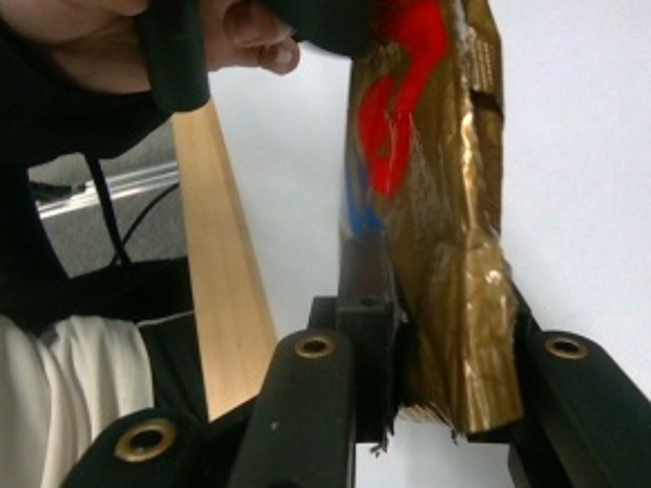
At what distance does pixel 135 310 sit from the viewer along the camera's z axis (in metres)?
0.455

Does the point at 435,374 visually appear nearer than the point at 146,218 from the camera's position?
Yes

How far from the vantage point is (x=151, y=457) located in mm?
58

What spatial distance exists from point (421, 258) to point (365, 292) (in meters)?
0.012

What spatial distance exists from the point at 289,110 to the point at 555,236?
26.9 cm

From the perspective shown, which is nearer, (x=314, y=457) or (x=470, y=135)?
(x=314, y=457)

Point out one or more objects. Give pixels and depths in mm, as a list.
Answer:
- gold snack wrapper [444, 207]: 78 mm

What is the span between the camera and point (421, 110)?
85mm

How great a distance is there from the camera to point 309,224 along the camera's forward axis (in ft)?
1.236

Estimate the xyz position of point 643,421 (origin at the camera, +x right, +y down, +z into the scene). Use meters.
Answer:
(0.038, 0.021, 0.054)

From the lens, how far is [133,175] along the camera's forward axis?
144.6cm

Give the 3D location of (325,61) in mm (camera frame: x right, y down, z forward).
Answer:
(1, -192, 515)

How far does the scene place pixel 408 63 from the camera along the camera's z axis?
0.293 feet

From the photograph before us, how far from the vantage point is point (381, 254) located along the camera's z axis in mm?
94

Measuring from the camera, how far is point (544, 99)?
1.398 feet

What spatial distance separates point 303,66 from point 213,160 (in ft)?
0.475

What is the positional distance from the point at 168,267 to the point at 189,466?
46.6 cm

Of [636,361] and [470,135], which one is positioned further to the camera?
[636,361]
